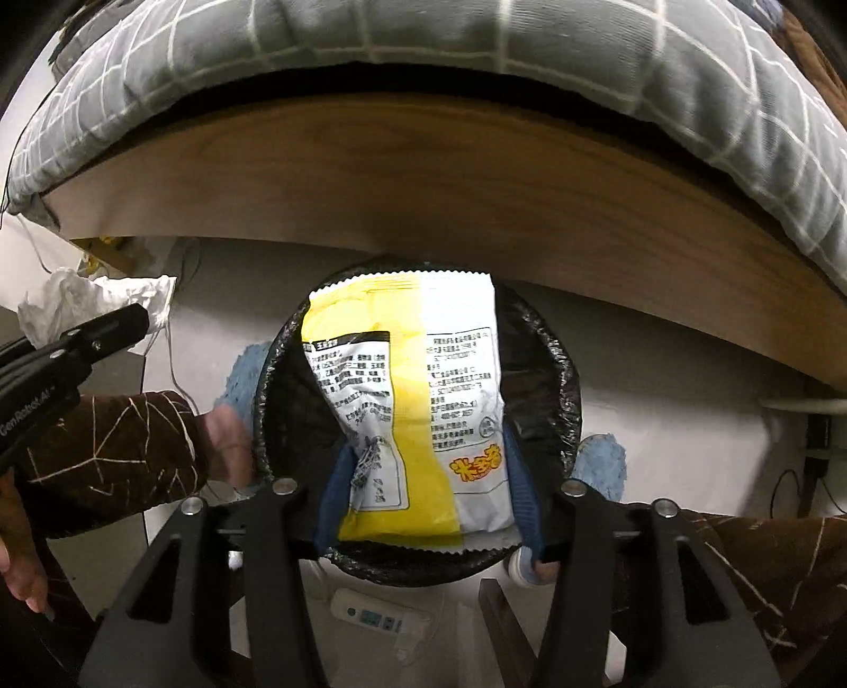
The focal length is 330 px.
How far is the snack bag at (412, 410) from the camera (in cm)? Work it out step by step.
Actual span ≈ 5.5 cm
Endpoints: (337, 417), (502, 403)
Span in the image = √((502 - 337)² + (417 - 403)²) = 166 px
Depth = focal length × actual span / span in the image = 330 × 5.5 / 166 = 10.9 cm
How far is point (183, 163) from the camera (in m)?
0.167
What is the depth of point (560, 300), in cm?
52.0
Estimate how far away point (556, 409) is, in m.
0.254
